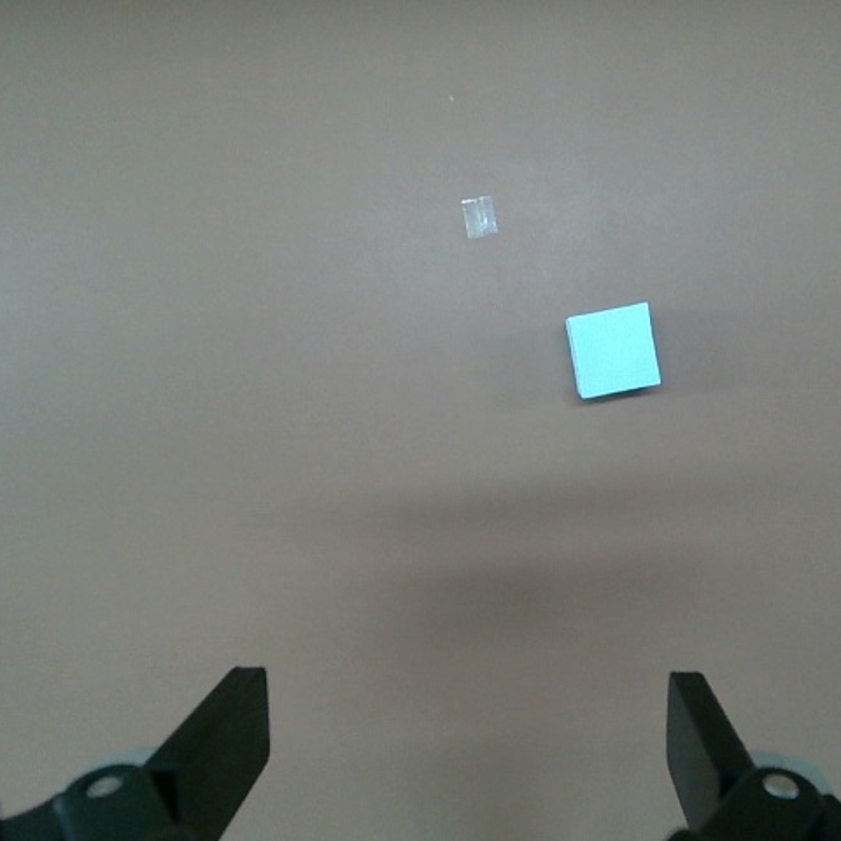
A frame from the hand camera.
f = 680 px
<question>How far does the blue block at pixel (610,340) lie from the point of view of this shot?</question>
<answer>53 cm.</answer>
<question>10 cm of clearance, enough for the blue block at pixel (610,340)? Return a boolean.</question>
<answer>True</answer>
